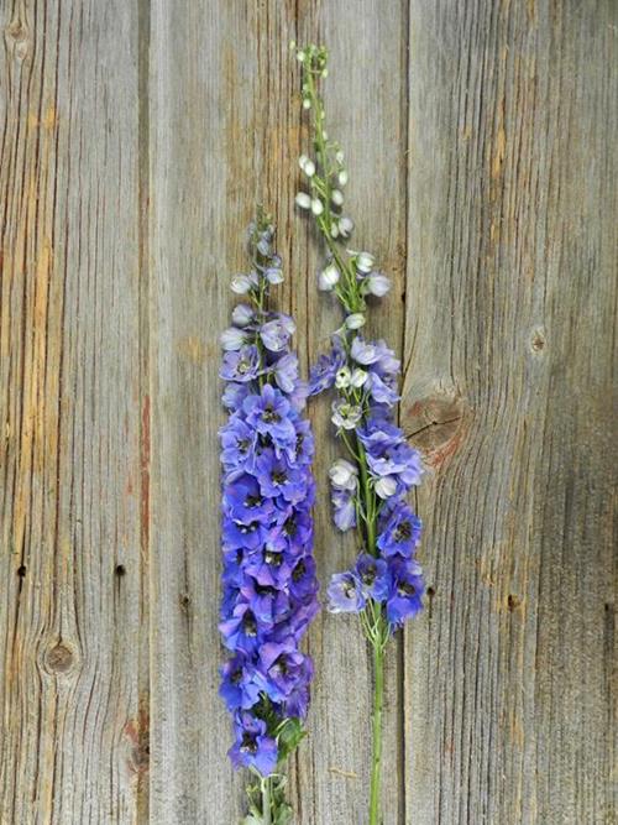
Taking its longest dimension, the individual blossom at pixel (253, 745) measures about 5 cm.
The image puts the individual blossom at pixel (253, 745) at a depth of 100 cm.
